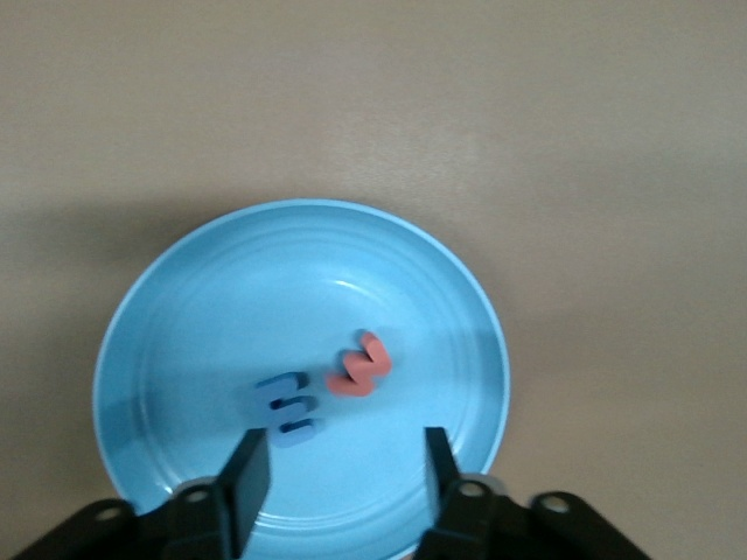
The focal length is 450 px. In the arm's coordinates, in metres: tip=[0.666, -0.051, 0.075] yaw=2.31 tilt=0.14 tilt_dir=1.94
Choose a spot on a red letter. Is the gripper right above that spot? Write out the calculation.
Red letter: pixel (360, 368)
Spot straight below the gripper: (335, 374)
Gap right in the image ≈ 0.012 m
Gap up in the image ≈ 0.004 m
Image right, in the arm's axes = (cos(yaw), sin(yaw)) = (cos(2.31), sin(2.31)) = (-0.674, 0.739)
Image up, in the arm's axes = (-sin(yaw), cos(yaw)) = (-0.739, -0.674)
Move = gap right × image right + gap up × image up = 0.012 × (-0.674, 0.739) + 0.004 × (-0.739, -0.674) = (-0.011, 0.006) m
Goal = tip + move = (0.666, -0.051) + (-0.011, 0.006) = (0.655, -0.045) m
Distance to move = √((-0.011)² + 0.006²) = 0.013 m
Lined up (within 0.02 m)? 0.013 < 0.02, so yes
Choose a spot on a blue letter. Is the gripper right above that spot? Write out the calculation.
Blue letter: pixel (286, 408)
Spot straight below the gripper: (335, 374)
Gap right in the image ≈ -0.026 m
Gap up in the image ≈ -0.015 m
Image right, in the arm's axes = (cos(yaw), sin(yaw)) = (cos(2.31), sin(2.31)) = (-0.674, 0.739)
Image up, in the arm's axes = (-sin(yaw), cos(yaw)) = (-0.739, -0.674)
Move = gap right × image right + gap up × image up = -0.026 × (-0.674, 0.739) + (-0.015) × (-0.739, -0.674) = (0.029, -0.009) m
Goal = tip + move = (0.666, -0.051) + (0.029, -0.009) = (0.695, -0.060) m
Distance to move = √(0.029² + (-0.009)²) = 0.030 m
Lined up (within 0.02 m)? 0.030 ≥ 0.02, so no
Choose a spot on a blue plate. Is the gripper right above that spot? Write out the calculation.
Blue plate: pixel (153, 316)
Spot straight below the gripper: (335, 374)
Gap right in the image ≈ -0.084 m
Gap up in the image ≈ 0.037 m
Image right, in the arm's axes = (cos(yaw), sin(yaw)) = (cos(2.31), sin(2.31)) = (-0.674, 0.739)
Image up, in the arm's axes = (-sin(yaw), cos(yaw)) = (-0.739, -0.674)
Move = gap right × image right + gap up × image up = -0.084 × (-0.674, 0.739) + 0.037 × (-0.739, -0.674) = (0.029, -0.087) m
Goal = tip + move = (0.666, -0.051) + (0.029, -0.087) = (0.695, -0.138) m
Distance to move = √(0.029² + (-0.087)²) = 0.092 m
Lined up (within 0.02 m)? 0.092 ≥ 0.02, so no
